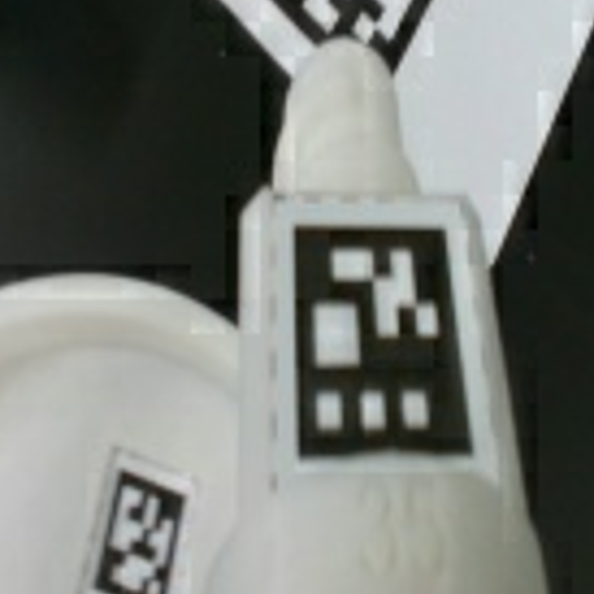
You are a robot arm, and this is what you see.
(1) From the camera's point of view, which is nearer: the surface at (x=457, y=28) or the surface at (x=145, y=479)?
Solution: Should be the surface at (x=145, y=479).
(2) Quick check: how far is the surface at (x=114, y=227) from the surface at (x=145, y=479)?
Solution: The distance is about 52 mm.
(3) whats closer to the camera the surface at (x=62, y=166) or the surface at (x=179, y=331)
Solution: The surface at (x=179, y=331), by the look of it.
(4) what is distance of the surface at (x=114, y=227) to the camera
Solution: Around 225 mm.
